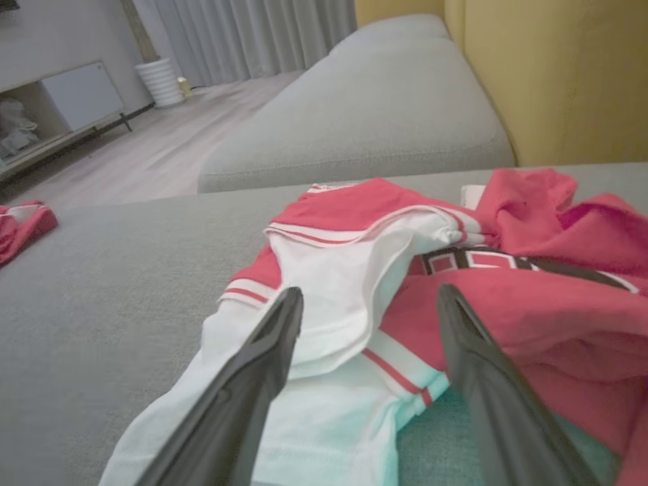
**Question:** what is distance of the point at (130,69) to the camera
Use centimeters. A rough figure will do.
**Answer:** Approx. 320 centimeters

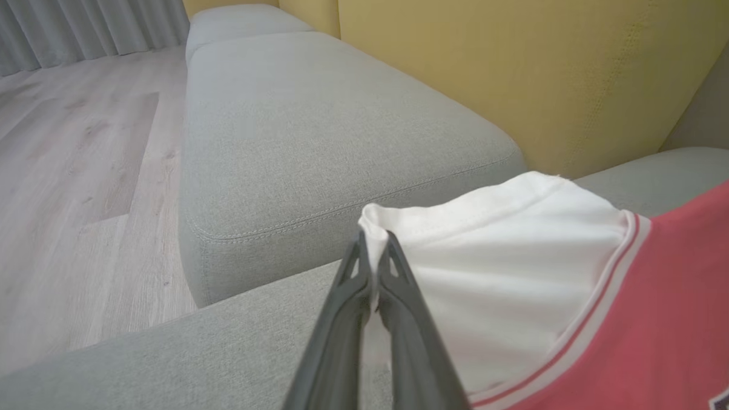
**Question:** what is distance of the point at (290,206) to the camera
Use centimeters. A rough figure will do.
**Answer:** Approx. 38 centimeters

